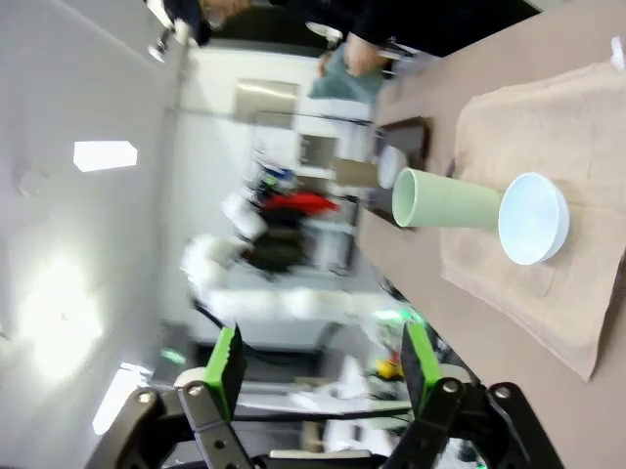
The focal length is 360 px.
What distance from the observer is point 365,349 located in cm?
369.3

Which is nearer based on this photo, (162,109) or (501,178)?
(501,178)

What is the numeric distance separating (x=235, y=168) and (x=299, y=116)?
1068 mm

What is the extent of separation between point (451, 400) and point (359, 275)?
4.12 m

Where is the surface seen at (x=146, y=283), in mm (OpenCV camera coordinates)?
(-2077, 507, 3958)

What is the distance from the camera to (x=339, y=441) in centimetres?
137.8

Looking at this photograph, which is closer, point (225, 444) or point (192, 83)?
point (225, 444)

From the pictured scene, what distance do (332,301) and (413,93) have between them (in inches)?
27.07

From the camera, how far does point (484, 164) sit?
21.43 inches

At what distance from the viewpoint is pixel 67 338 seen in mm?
2194

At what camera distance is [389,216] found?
3.238 ft

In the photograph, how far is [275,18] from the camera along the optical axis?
13.161 ft

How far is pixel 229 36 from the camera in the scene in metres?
4.00

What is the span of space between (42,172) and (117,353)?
7.538ft

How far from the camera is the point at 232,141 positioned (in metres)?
4.34

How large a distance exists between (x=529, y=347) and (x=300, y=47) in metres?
4.64

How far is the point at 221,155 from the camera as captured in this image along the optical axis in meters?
4.36

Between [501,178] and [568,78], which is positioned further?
[501,178]

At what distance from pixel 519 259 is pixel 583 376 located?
0.17 metres

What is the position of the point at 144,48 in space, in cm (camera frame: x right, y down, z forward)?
(-164.2, -184.1, 274.2)

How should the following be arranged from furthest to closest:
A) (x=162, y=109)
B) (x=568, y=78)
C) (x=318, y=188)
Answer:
(x=318, y=188), (x=162, y=109), (x=568, y=78)

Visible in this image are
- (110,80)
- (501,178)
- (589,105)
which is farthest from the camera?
(110,80)

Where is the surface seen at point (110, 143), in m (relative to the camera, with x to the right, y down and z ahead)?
(-1.761, -0.842, 2.585)
